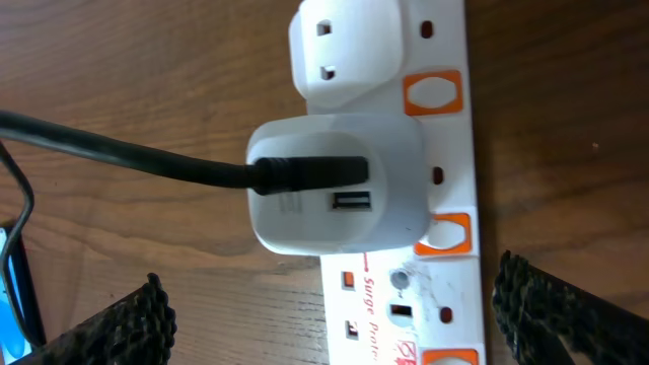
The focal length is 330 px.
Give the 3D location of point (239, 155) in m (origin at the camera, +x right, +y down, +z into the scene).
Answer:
(-0.048, -0.015, 0.195)

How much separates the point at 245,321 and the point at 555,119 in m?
0.19

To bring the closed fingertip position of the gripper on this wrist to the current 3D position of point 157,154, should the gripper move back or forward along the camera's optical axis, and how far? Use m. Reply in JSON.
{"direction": "back", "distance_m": 0.032}

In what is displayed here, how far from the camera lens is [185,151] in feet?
0.70

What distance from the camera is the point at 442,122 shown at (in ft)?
0.41

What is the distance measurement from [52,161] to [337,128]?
29.9 centimetres

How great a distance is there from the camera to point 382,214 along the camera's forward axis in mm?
99

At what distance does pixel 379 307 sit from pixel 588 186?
94 millimetres

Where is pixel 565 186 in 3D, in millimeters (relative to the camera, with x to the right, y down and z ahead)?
(96, 2, 128)

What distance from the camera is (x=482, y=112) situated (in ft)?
0.45

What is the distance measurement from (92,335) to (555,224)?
0.15 m

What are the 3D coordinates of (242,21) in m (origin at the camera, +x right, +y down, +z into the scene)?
(-0.045, -0.091, 0.186)

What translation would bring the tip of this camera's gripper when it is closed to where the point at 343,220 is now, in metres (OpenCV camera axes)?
(0.007, -0.022, 0.011)

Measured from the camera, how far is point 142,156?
6.1cm

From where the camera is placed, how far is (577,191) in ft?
0.41

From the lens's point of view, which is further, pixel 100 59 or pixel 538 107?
pixel 100 59

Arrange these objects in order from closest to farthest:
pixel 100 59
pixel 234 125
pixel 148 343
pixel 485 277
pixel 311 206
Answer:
pixel 148 343
pixel 311 206
pixel 485 277
pixel 234 125
pixel 100 59

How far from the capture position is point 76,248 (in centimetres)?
27.9

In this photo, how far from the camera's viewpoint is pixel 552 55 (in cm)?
12.6

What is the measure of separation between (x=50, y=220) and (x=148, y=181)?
14.1 centimetres

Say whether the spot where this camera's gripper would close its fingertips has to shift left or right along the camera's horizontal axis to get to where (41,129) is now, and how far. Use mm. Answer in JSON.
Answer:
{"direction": "left", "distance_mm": 51}

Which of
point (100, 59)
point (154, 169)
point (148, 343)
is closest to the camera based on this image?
point (154, 169)

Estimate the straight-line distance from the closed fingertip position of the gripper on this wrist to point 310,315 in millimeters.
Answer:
96

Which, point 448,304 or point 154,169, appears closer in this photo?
point 154,169

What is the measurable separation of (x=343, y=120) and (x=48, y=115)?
0.30 meters

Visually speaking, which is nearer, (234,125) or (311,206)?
(311,206)

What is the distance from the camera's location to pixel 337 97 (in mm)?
135
